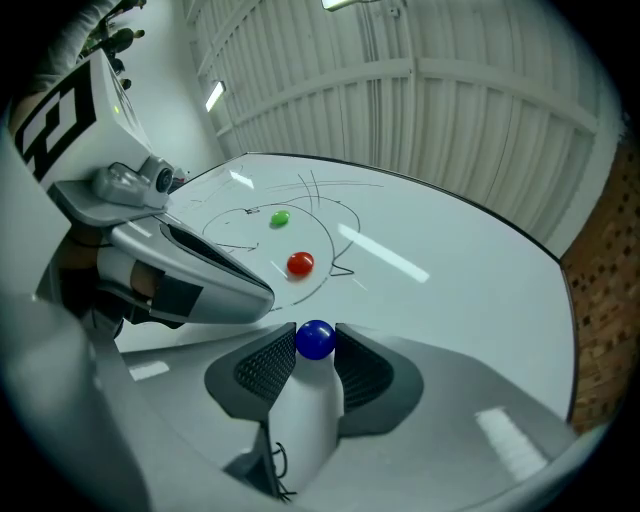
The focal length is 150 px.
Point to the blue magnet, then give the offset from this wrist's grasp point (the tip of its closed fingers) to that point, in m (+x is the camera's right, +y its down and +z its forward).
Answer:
(314,338), offset (0.003, 0.011, -0.002)

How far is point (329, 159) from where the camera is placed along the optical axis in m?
0.40

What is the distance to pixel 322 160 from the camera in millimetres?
401

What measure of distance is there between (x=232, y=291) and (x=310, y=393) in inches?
3.65

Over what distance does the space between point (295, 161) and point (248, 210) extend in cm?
27.1

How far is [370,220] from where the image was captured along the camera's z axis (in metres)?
0.20

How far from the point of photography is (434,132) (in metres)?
0.82

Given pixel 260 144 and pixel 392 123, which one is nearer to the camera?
pixel 392 123

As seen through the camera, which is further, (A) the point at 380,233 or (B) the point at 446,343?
(A) the point at 380,233

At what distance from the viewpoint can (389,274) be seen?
146 mm

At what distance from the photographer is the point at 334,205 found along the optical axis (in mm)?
234

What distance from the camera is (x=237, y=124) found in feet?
7.13

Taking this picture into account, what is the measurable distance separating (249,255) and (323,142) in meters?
1.89

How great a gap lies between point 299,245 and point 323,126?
6.122ft

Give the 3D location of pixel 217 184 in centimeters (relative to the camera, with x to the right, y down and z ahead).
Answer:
(-31.3, -21.1, 38.8)

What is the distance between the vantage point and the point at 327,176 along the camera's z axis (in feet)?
1.03

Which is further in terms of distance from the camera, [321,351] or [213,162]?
[213,162]

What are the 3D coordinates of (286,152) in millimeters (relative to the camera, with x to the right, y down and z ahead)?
(-503, -1540, 2029)
